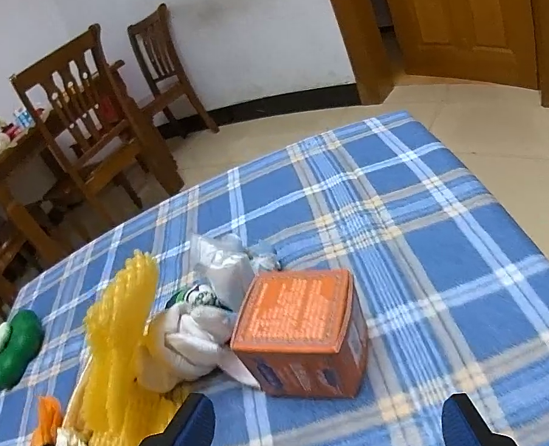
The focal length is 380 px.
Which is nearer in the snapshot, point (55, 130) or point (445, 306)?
point (445, 306)

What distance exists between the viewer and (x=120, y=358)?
0.152m

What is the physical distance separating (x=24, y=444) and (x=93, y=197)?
1.252m

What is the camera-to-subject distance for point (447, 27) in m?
1.619

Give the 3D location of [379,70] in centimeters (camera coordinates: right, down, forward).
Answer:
(50.2, -81.0, 178.7)

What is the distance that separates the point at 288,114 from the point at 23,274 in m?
1.990

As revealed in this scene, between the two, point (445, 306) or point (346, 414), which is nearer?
point (346, 414)

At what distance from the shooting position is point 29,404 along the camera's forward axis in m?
0.260

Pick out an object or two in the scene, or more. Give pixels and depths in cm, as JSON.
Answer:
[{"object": "orange box", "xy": [304, 334], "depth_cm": 14.4}]

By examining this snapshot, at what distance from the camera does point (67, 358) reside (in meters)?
0.282

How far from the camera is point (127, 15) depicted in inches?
81.51

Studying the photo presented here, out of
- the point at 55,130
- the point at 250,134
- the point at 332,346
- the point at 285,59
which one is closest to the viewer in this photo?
the point at 332,346

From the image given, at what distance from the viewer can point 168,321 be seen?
7.50 inches

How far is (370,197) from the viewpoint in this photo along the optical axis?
0.899 feet

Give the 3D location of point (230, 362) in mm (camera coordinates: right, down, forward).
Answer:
(-24, 71, 184)

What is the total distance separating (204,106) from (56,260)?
141.1 centimetres

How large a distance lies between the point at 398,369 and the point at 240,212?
206mm

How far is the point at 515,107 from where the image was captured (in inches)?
53.41
